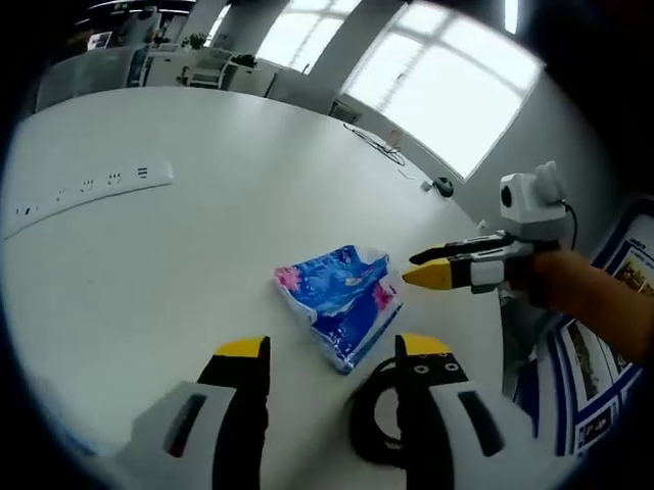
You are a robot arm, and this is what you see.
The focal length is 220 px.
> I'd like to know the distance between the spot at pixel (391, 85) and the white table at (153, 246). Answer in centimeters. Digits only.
250.6
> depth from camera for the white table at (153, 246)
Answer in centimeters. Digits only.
14.2
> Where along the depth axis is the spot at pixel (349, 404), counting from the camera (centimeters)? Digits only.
14.0
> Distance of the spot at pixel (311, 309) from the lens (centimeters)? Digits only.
14.9
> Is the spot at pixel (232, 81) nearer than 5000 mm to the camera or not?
Yes.
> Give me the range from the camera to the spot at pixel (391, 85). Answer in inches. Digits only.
70.8
